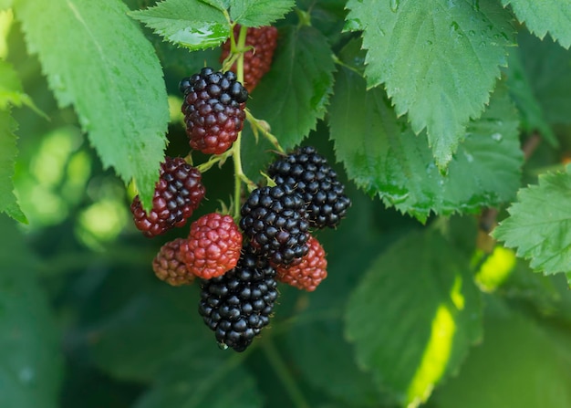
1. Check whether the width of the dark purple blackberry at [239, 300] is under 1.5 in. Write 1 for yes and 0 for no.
1
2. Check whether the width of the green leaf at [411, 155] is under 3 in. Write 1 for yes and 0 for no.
1
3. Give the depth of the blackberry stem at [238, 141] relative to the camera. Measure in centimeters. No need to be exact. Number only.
27
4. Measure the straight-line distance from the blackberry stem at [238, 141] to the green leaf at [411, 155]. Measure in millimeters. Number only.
55
